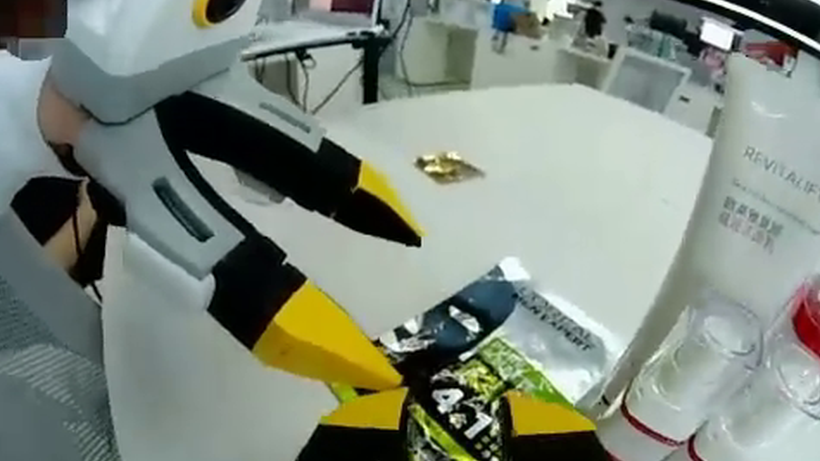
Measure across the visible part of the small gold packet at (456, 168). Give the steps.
True span ≈ 6.8 cm
Endpoints: (418, 168), (477, 168)
Span in the image = 477 − 418 = 59 px
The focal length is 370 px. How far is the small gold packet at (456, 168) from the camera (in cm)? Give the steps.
Distance from the camera = focal length × true span / span in the image = 370 × 6.8 / 59 = 42.6 cm
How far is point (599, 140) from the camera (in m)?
0.580
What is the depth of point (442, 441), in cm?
15.8
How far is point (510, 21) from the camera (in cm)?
261.2
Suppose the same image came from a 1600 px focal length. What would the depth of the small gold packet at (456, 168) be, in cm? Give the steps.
Distance from the camera = focal length × true span / span in the image = 1600 × 6.8 / 59 = 184.4 cm
